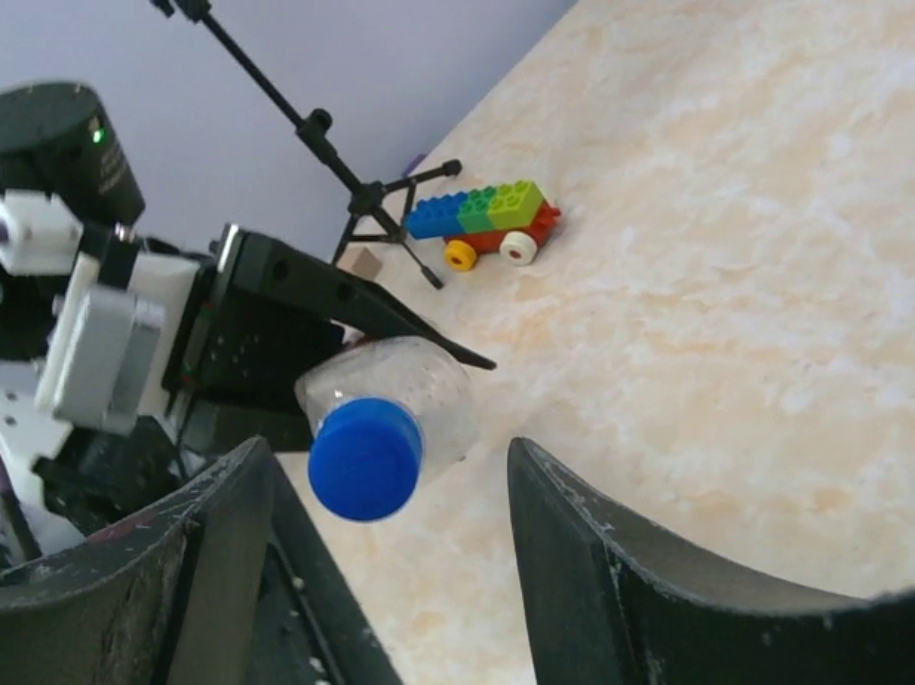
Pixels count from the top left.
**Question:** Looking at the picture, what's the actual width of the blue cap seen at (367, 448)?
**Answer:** 0.028 m

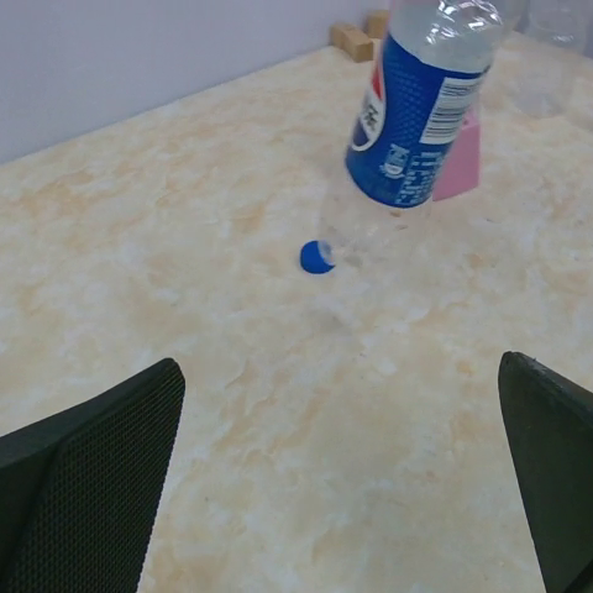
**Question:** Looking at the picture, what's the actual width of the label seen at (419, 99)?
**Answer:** 0.045 m

